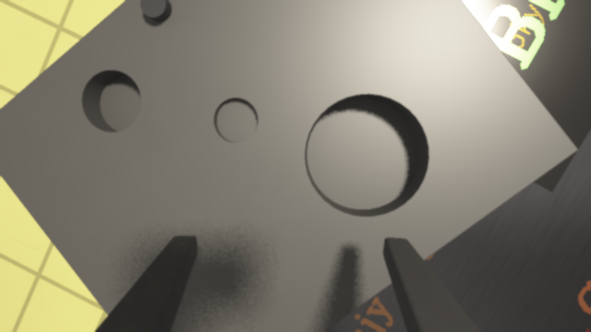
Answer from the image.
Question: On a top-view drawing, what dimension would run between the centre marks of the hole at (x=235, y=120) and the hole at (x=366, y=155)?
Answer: 6 centimetres

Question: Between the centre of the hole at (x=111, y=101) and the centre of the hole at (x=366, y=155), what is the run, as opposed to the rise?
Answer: 11 centimetres

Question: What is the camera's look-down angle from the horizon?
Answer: 84 deg

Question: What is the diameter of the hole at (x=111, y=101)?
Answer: 3 centimetres

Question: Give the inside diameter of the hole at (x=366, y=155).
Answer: 5 centimetres

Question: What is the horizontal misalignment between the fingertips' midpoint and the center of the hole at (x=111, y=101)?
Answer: 10 centimetres

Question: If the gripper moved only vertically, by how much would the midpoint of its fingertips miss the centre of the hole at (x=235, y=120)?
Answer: 5 centimetres

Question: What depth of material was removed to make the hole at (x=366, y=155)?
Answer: 2 centimetres

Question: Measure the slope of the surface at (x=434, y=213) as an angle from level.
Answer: 0 deg

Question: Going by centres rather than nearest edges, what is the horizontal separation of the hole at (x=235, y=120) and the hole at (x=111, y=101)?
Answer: 6 centimetres

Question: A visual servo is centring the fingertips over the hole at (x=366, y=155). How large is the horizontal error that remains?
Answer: 4 centimetres

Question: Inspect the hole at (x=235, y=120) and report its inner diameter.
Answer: 2 centimetres

